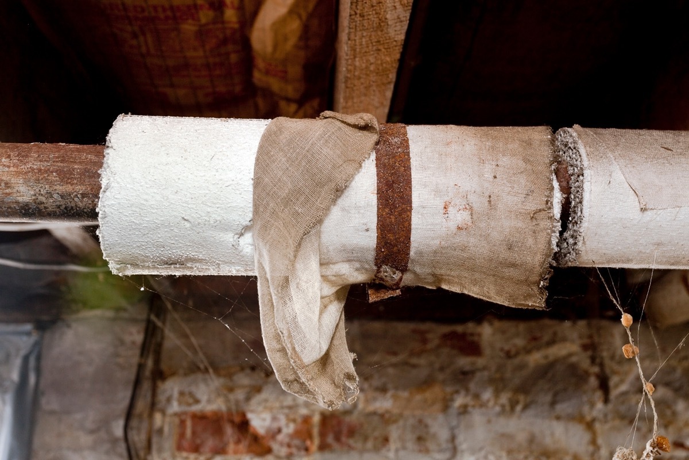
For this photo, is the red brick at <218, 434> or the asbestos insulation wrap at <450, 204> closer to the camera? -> asbestos insulation wrap
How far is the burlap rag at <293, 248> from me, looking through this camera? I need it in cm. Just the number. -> 36.3
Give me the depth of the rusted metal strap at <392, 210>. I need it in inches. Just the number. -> 14.7
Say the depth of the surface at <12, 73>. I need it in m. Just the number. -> 0.585
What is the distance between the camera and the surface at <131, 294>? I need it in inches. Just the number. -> 30.2
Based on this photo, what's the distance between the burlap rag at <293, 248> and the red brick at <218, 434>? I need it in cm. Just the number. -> 45.9
